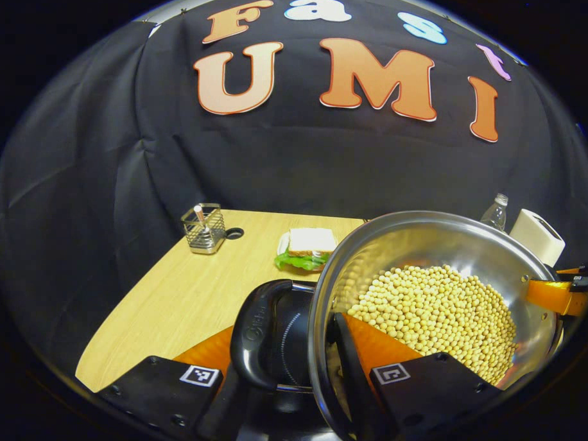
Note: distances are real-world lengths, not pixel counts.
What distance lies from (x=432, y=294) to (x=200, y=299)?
340mm

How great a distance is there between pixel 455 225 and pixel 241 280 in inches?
14.01

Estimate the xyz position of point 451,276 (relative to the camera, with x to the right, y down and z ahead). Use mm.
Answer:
(190, 75, 181)

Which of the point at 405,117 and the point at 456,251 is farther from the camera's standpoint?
the point at 405,117

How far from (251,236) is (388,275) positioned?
1.248 feet

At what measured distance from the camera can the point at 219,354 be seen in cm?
7.5

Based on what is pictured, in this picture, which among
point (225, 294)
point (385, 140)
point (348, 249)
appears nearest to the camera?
point (348, 249)

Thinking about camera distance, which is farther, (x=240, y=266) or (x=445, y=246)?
(x=240, y=266)

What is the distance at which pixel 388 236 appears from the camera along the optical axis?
17.7 centimetres

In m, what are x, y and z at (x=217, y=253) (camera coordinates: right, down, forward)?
(-0.174, 0.085, 0.432)

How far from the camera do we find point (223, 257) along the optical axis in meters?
0.423

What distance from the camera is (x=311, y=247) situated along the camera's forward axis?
1.326 feet

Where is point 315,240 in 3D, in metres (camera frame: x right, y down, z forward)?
(0.046, 0.048, 0.432)

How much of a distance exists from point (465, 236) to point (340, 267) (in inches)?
7.11

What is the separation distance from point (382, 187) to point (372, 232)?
0.455 meters

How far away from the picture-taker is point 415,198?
0.516 m

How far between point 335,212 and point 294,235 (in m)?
0.266

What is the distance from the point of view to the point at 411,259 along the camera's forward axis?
8.01 inches

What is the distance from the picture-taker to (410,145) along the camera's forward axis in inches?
17.93

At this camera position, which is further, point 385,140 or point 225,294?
point 385,140

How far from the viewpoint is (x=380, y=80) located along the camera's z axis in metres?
0.384

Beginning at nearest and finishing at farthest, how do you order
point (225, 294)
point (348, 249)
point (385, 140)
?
point (348, 249)
point (225, 294)
point (385, 140)

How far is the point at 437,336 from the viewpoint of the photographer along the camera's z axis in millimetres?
121
